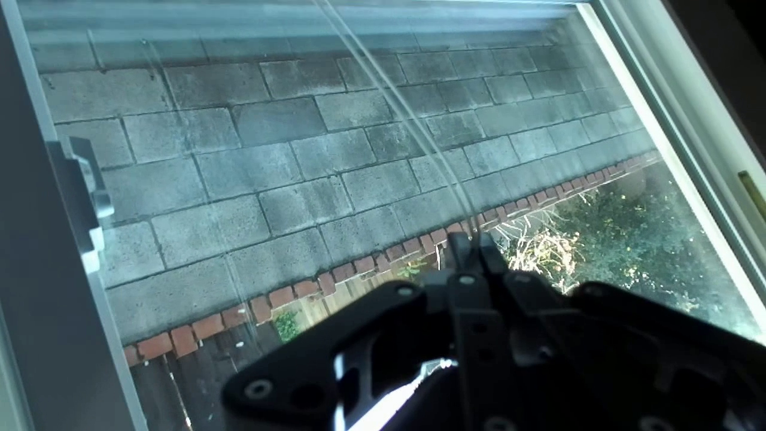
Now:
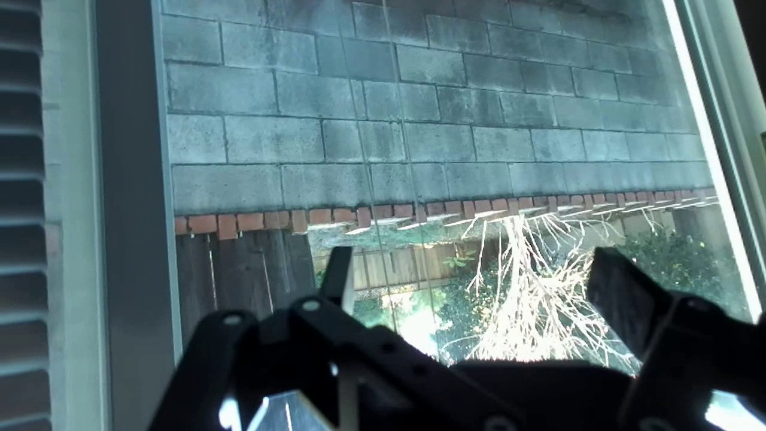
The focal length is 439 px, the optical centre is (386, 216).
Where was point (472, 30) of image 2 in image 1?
[384, 65]
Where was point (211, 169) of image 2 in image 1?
[149, 281]
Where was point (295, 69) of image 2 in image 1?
[216, 147]
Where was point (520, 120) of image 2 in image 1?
[451, 140]
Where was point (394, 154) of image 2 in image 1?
[341, 209]
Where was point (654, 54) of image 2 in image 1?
[551, 48]
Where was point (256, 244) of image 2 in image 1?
[220, 349]
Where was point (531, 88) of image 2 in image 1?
[453, 107]
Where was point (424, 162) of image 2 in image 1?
[372, 208]
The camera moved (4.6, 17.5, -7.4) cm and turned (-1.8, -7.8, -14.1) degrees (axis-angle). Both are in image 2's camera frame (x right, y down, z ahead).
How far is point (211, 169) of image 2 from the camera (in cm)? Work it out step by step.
In image 1: (149, 281)
Lens distortion: small
Without the rotation = (149, 281) rotated by (1.8, 7.8, 14.1) degrees = (215, 215)
Shift in y = 215 - 169 = 46 px
Pixels from centre = 215 - 216 = -1 px
Depth = (focal length * move down - pixels from centre * move ahead) / shift = (439 * 17.5 - (-1) * (-7.4)) / 46 = (7682.5 - 7.4) / 46 = 7675.1 / 46 = 166.8 cm
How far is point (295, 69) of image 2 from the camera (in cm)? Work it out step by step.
In image 1: (216, 147)
Lens distortion: small
Without the rotation = (216, 147) rotated by (1.8, 7.8, 14.1) degrees = (303, 105)
Shift in y = 105 - 69 = 36 px
Pixels from centre = 105 - 216 = -111 px
Depth = (focal length * move down - pixels from centre * move ahead) / shift = (439 * 17.5 - (-111) * (-7.4)) / 36 = (7682.5 - 821.4) / 36 = 6861.1 / 36 = 190.6 cm
